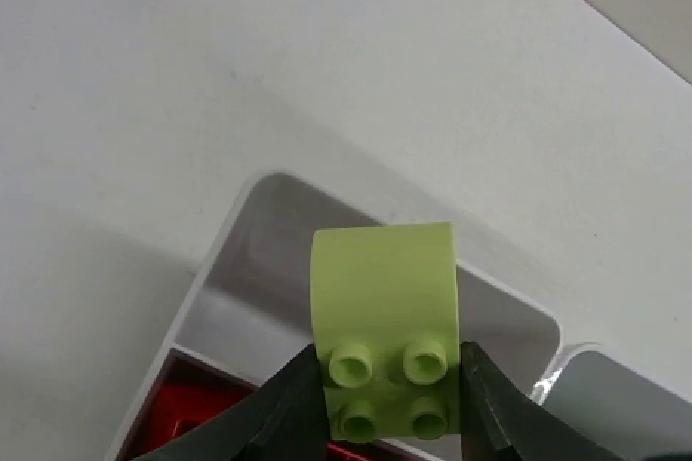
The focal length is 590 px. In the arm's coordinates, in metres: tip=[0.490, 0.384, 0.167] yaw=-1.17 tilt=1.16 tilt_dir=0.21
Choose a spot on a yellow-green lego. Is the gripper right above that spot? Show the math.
Yellow-green lego: pixel (386, 306)
Going straight down, the gripper lands at: (395, 355)
Gap right in the image ≈ -0.010 m
Gap up in the image ≈ 0.007 m
Image right, in the arm's axes = (cos(yaw), sin(yaw)) = (cos(-1.17), sin(-1.17)) = (0.390, -0.921)
Image up, in the arm's axes = (-sin(yaw), cos(yaw)) = (0.921, 0.390)
Move = gap right · image right + gap up · image up = -0.010 · (0.390, -0.921) + 0.007 · (0.921, 0.390) = (0.003, 0.012) m
New position = tip + move = (0.490, 0.384) + (0.003, 0.012) = (0.493, 0.396) m
Distance to move = √(0.003² + 0.012²) = 0.012 m
Lined up (within 0.02 m)? 0.012 < 0.02, so yes
